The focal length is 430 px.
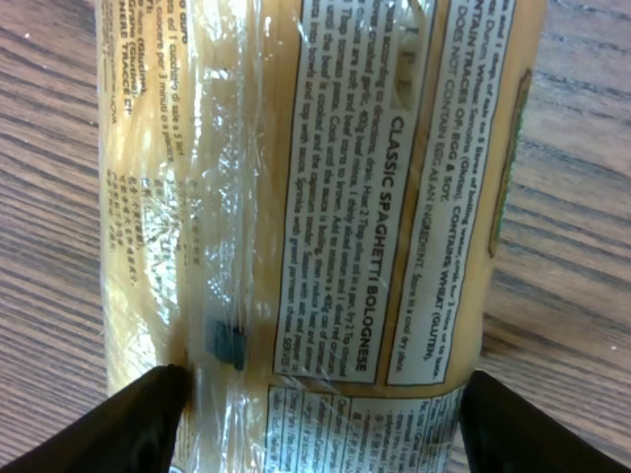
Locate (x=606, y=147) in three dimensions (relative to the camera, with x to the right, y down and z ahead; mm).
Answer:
(63, -19, 90)

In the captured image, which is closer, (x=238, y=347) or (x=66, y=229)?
(x=238, y=347)

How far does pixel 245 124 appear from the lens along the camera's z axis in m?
0.069

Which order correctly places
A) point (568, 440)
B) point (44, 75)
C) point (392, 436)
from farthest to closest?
point (44, 75)
point (392, 436)
point (568, 440)

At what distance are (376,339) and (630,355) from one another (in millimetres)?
71

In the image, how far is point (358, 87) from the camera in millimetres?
64

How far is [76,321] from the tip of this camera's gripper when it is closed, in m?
0.078

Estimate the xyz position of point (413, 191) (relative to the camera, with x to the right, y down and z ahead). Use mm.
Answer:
(16, -7, 68)

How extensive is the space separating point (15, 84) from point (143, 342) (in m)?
0.076

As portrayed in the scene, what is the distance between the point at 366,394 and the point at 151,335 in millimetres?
47

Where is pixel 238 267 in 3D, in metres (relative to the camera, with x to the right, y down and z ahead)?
(-0.014, 0.005, 0.076)

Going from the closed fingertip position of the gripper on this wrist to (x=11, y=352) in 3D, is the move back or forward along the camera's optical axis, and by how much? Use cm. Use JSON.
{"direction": "forward", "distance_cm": 3.8}

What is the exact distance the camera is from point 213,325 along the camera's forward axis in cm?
8.2

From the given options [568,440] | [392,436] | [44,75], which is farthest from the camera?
[44,75]

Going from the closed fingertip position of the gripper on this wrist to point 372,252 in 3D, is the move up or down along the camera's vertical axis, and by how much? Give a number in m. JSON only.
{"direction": "up", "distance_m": 0.032}

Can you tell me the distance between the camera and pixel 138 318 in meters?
0.093

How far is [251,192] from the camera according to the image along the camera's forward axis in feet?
0.235

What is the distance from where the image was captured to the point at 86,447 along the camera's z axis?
6.1cm

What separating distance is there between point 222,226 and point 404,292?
0.034 meters

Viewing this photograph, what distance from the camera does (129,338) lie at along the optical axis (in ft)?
0.313

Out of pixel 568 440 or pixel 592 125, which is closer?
pixel 568 440

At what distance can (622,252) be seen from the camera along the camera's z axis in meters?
0.095

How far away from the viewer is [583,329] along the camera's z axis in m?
0.101

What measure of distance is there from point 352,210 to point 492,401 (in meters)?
0.045

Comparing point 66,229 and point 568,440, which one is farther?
point 66,229

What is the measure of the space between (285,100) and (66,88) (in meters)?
0.074

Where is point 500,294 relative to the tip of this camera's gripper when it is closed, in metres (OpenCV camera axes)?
(0.043, -0.020, 0.007)
